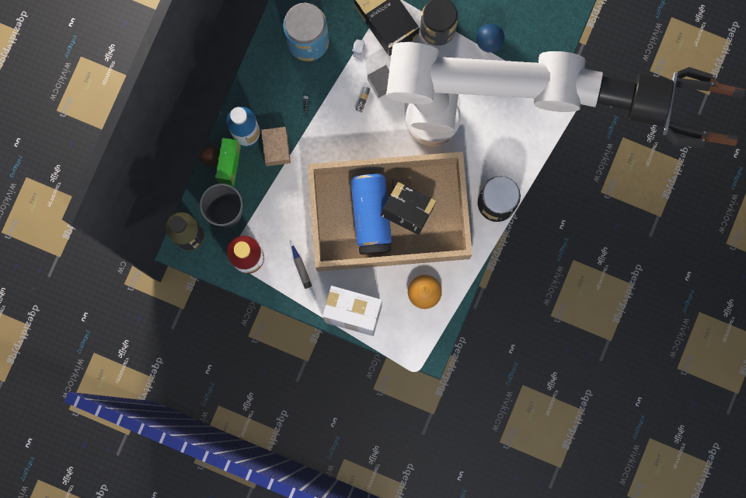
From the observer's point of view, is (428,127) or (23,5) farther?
(23,5)

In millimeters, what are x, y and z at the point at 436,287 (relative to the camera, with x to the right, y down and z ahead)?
(121, 74, 2794)

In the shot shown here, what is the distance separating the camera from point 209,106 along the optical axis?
3.37 meters

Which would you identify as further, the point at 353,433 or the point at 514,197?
the point at 353,433

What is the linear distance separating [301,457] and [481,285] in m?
0.62

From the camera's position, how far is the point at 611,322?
3.65 meters

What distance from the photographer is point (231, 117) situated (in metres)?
2.72

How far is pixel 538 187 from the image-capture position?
368.7cm

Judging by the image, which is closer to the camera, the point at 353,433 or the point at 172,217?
the point at 172,217

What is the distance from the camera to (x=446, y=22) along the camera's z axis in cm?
280.3

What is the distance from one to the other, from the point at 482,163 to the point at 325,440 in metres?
1.03

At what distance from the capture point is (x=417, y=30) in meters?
2.86

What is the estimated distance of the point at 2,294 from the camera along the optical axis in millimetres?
3661

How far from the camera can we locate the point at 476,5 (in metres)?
2.92

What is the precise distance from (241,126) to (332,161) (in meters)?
0.23

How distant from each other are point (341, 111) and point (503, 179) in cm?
36.5

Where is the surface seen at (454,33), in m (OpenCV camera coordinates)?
(0.163, -0.427, 2.899)
